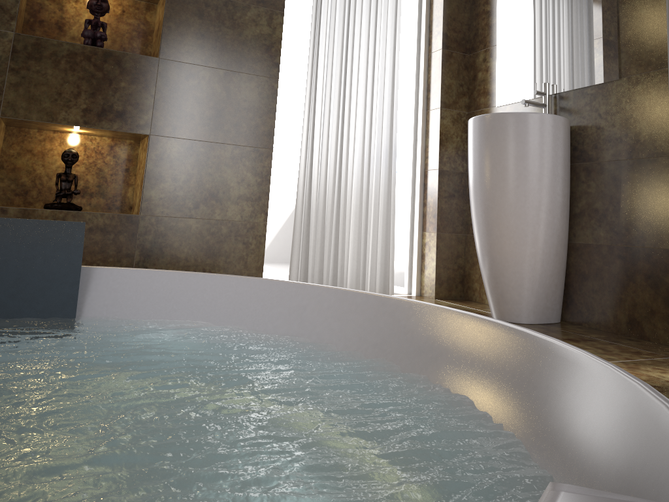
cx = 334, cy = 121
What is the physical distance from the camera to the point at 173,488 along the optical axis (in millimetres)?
620

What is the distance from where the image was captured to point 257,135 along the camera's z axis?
2758mm

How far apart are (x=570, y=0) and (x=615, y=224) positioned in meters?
1.09

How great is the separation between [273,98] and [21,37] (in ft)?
3.70

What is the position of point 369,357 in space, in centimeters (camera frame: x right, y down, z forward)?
(8, 53, 127)

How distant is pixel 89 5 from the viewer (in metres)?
2.59

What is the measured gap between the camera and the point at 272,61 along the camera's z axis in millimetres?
2846

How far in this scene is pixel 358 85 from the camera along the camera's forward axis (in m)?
3.04

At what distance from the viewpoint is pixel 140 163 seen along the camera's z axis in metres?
2.66

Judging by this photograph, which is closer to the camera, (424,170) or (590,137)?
(590,137)

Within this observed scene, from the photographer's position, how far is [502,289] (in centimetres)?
244

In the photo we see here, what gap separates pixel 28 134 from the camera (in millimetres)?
2575

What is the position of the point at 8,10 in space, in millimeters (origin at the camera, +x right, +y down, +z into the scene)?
(-1358, -459, 2349)

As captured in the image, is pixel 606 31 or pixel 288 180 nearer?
pixel 606 31

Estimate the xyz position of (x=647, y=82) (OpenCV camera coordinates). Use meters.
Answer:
(1.30, -0.16, 2.34)

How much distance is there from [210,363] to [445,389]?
18.2 inches

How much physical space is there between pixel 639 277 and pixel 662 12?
1.08 m

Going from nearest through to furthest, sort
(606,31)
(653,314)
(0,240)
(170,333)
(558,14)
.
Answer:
(170,333), (0,240), (653,314), (606,31), (558,14)

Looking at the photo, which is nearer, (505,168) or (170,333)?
(170,333)

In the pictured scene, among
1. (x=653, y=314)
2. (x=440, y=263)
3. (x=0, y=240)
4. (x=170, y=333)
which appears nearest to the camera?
(x=170, y=333)

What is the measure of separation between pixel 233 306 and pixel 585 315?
1.68 metres

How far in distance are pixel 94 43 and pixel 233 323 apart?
64.0 inches

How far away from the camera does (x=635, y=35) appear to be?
242cm
